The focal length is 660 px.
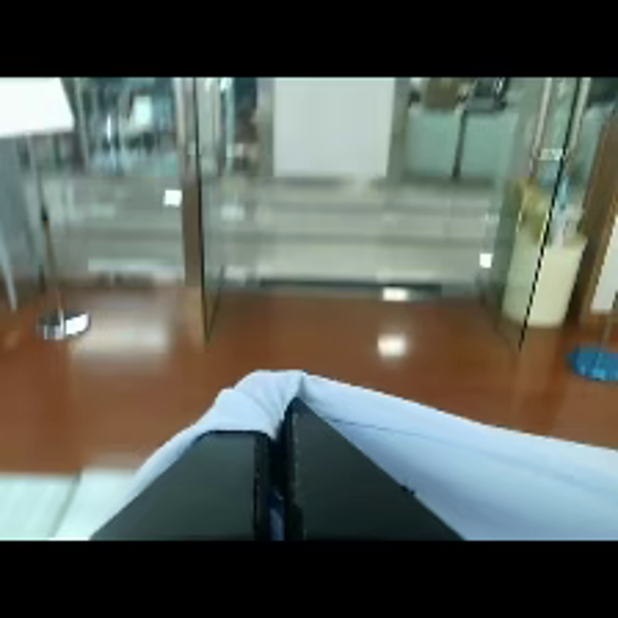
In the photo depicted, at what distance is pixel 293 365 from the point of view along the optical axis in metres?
1.339
